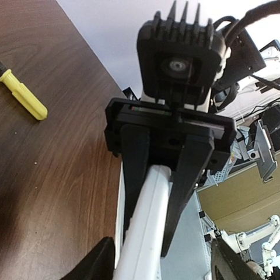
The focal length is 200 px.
Prompt: By how much, and which way, is the yellow-handled screwdriver at (23, 93) off to the side of the gripper, in meters?
Response: 0.171 meters to the left

Prompt: How far ahead of your fingertips is the yellow-handled screwdriver at (23, 93), counting only the way the gripper faces, in meters?
Response: roughly 0.138 meters

